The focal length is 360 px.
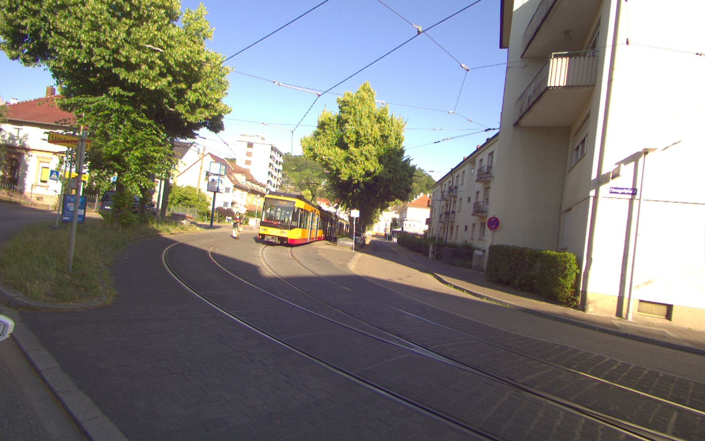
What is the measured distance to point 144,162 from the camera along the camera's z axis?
53.3ft

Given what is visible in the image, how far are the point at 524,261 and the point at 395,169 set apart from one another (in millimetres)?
17836

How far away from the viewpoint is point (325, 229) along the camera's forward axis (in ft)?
127

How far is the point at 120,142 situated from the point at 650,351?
1865cm

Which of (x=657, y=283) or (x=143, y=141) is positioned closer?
(x=657, y=283)

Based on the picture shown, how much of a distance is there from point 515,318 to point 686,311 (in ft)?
17.1

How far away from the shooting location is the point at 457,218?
40.7 m

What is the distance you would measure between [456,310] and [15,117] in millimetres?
44058

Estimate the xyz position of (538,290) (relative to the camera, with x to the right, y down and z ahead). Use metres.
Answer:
(7.17, 2.24, 14.13)

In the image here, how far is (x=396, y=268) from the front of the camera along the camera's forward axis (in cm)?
1899

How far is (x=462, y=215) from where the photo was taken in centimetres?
3831

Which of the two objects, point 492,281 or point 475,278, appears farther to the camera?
point 475,278

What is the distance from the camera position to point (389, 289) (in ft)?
34.0

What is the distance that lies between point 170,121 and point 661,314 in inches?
909

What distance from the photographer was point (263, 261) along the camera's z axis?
13.5 metres

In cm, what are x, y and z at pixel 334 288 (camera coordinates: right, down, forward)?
(-51, 144, 937)

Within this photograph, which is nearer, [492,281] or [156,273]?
[156,273]

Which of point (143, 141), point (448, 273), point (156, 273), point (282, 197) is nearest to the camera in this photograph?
point (156, 273)

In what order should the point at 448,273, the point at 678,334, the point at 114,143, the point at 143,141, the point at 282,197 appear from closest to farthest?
the point at 678,334 → the point at 114,143 → the point at 143,141 → the point at 448,273 → the point at 282,197

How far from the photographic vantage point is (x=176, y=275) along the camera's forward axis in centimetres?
845

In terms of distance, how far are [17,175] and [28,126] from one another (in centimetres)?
448

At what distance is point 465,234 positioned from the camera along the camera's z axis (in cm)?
3783

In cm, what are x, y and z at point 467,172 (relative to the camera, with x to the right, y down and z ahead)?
(1195, -581, 3808)
